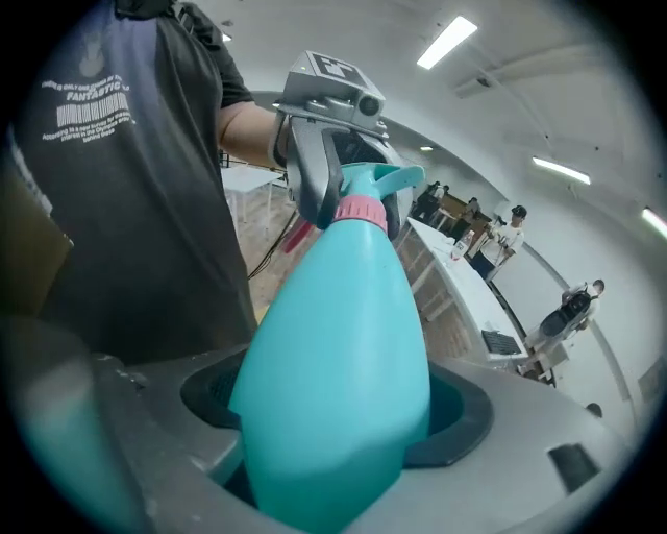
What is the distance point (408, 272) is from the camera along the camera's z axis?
239.1cm

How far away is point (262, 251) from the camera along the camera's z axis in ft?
5.908

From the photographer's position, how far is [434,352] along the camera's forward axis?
1.413 meters

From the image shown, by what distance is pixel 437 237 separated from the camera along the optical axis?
1.597m

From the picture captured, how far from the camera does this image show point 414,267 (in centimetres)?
257.4

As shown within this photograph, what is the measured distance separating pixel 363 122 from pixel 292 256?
184.7cm

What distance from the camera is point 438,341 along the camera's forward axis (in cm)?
152.8

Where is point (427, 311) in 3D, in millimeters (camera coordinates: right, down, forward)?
(1241, 598, 1836)

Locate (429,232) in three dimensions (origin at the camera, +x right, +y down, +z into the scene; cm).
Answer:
(114.0, -39.5, 166.0)

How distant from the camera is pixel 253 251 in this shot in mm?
1757

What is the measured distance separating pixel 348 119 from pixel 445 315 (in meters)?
2.524

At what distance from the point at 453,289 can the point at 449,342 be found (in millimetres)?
1213

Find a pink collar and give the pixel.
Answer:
(360, 212)

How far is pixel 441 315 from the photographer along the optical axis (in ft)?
6.143
